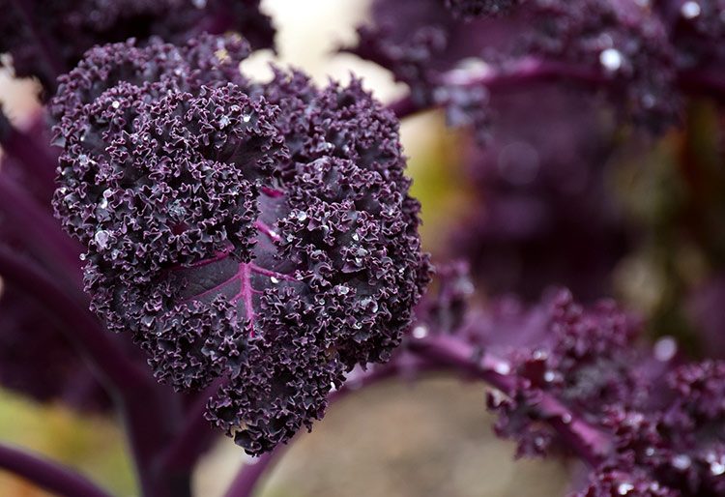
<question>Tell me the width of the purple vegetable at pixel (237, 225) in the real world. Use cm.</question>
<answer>15.0 centimeters</answer>
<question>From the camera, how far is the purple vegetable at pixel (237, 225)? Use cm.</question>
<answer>52.8 centimeters</answer>
